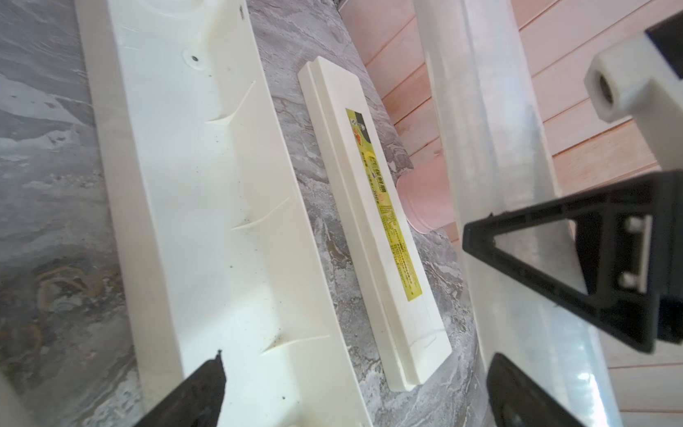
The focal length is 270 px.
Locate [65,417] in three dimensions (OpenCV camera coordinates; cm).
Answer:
(-12.1, 8.4, 12.7)

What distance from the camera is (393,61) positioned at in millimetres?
514

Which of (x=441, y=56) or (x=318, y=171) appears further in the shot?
(x=318, y=171)

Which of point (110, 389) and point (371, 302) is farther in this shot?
point (371, 302)

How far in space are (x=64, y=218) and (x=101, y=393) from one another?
84mm

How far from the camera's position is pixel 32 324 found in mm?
130

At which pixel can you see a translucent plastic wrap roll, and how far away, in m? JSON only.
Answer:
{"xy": [491, 130], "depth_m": 0.162}

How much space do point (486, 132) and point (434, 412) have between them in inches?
10.74

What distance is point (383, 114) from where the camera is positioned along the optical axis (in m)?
0.452

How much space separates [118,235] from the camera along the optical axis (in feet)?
0.524

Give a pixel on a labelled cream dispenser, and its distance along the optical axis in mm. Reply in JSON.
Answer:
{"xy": [377, 214], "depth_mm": 284}

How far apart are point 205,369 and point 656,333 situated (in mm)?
169

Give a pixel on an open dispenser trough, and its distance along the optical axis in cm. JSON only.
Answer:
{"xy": [190, 152], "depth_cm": 20.5}

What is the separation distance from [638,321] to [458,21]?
17.8 cm

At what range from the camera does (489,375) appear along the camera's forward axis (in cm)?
9.1

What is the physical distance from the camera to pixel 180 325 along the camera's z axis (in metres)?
0.166

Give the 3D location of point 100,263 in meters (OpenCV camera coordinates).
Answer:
(-0.127, 0.025, 0.152)

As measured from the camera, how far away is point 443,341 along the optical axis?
28.3 centimetres

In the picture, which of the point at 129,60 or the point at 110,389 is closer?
the point at 110,389

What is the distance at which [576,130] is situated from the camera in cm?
39.9
